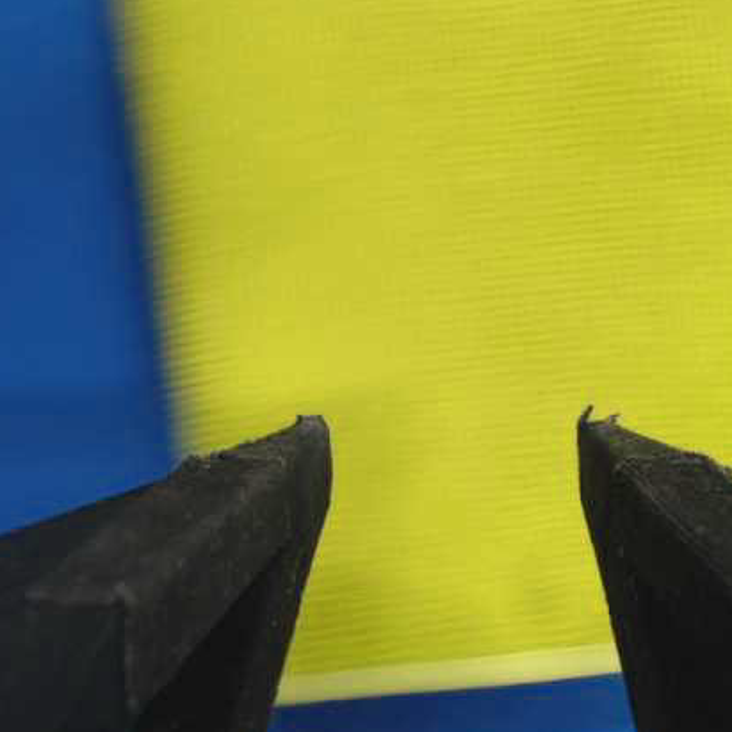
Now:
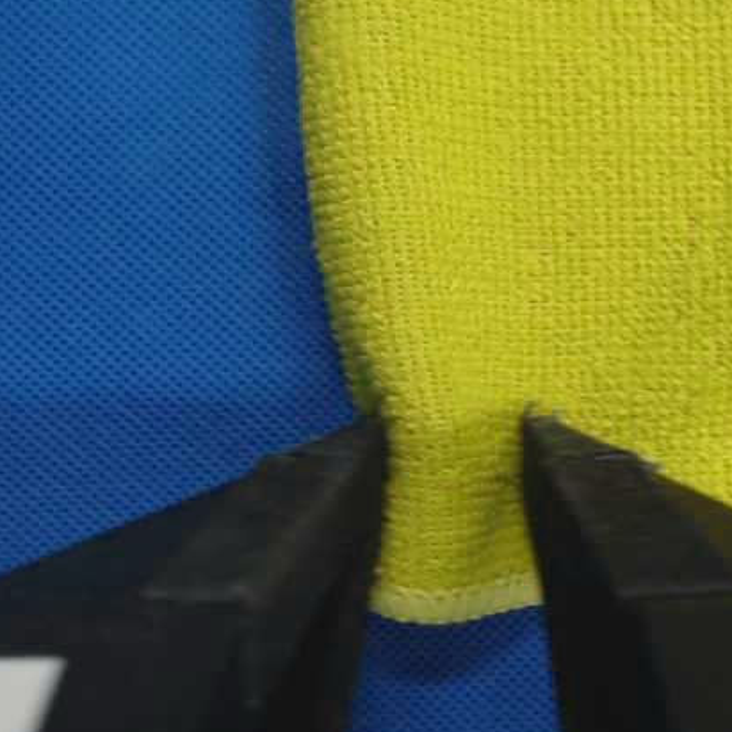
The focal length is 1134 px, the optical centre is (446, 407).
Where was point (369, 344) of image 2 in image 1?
moved
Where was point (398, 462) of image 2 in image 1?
moved
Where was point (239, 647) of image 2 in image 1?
on the gripper
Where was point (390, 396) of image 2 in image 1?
moved
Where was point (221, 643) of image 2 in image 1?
on the gripper
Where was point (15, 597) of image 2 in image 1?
on the gripper
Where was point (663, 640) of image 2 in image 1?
on the gripper
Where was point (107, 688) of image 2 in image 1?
on the gripper
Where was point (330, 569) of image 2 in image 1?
on the gripper
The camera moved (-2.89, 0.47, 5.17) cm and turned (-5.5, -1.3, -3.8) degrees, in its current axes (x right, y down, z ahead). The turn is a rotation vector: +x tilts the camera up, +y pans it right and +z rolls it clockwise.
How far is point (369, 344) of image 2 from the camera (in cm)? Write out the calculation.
Same point in image 1: it moved, so can't triangulate
Depth by eye ~ 15.2 cm
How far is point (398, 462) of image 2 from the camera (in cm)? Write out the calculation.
Same point in image 1: it moved, so can't triangulate
Depth by eye ~ 15.4 cm
